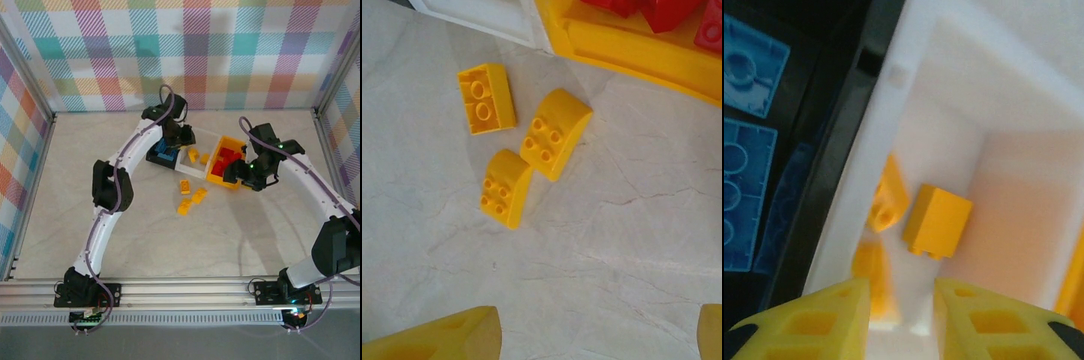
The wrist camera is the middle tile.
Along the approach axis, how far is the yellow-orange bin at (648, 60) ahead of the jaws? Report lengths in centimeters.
12.3 centimeters
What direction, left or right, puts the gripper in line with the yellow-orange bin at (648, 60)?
right
